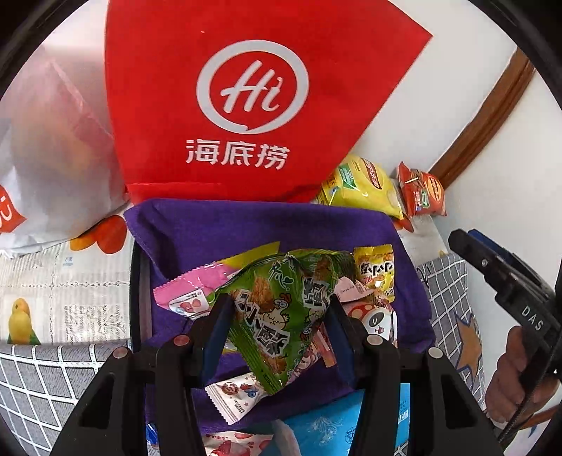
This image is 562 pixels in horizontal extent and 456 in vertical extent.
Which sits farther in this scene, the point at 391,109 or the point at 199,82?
the point at 391,109

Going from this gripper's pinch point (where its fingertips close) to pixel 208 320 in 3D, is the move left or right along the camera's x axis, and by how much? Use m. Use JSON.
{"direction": "left", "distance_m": 0.030}

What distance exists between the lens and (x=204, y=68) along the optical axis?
0.103 meters

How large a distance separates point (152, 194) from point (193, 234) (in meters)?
0.063

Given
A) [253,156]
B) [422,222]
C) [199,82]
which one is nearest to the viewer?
[199,82]

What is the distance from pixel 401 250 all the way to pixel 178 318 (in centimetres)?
29.5

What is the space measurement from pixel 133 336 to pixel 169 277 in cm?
6.4

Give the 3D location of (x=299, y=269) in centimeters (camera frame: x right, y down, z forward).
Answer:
(1.1, 1.3, 10.4)

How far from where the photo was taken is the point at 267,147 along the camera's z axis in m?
0.182

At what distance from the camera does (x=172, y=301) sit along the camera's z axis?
5.50 inches

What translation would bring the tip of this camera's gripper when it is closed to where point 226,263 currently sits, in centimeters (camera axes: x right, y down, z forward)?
(-3.6, -2.0, 2.2)

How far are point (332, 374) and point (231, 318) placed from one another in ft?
0.482

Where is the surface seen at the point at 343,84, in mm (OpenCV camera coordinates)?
(53, -126, 130)

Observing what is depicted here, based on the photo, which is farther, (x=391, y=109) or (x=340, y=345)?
(x=391, y=109)

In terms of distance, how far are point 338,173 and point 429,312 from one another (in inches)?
9.10

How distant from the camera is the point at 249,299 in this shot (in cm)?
10.6

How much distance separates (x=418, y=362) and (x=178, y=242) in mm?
220

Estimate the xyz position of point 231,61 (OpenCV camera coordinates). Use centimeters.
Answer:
(-3.0, -12.2, 10.4)

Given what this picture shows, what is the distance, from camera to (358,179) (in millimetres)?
303

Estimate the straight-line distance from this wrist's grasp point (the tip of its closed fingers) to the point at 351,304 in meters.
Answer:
0.096

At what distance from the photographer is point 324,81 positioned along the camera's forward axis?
128 mm

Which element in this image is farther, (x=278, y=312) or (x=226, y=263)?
(x=226, y=263)

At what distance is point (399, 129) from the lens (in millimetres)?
343

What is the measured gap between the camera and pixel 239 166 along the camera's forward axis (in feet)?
0.642

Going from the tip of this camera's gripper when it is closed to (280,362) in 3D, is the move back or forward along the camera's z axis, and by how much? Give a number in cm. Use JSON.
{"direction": "back", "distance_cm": 3.1}

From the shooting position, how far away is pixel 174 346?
69 millimetres

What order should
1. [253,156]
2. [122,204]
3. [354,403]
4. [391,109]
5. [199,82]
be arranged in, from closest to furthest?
[199,82] < [354,403] < [253,156] < [122,204] < [391,109]
